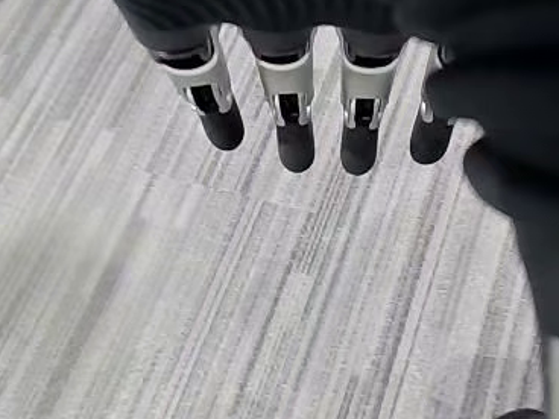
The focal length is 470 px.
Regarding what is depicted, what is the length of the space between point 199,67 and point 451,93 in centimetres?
7.8

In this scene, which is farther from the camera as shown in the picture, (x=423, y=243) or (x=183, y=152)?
(x=183, y=152)

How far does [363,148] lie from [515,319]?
1.259 feet

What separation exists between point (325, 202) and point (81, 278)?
1.197ft

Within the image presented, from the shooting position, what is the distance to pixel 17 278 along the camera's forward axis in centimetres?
74.7

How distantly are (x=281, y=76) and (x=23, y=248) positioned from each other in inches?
29.24

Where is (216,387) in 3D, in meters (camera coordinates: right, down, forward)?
(-0.072, 0.209, 0.560)

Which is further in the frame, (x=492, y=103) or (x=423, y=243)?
(x=423, y=243)

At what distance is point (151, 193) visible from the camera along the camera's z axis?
0.71 metres

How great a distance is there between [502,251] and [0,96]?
0.89m

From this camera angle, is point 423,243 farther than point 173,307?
No

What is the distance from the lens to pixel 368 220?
561mm

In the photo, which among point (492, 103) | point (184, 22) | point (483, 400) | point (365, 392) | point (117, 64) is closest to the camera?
point (492, 103)

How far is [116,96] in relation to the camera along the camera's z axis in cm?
82.2

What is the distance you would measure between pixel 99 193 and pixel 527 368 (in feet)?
2.05

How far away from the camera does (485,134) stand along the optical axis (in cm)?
6.5

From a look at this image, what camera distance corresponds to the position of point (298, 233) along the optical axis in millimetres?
593

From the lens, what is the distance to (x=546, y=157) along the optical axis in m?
0.06

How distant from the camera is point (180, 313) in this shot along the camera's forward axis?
0.62 meters

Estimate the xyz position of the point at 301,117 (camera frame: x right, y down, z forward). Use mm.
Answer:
(8, -32, 165)

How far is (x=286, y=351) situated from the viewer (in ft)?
1.78

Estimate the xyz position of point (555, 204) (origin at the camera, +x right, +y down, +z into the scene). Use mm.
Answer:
(35, -1, 56)

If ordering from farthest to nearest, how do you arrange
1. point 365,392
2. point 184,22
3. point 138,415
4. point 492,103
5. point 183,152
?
point 183,152
point 138,415
point 365,392
point 184,22
point 492,103
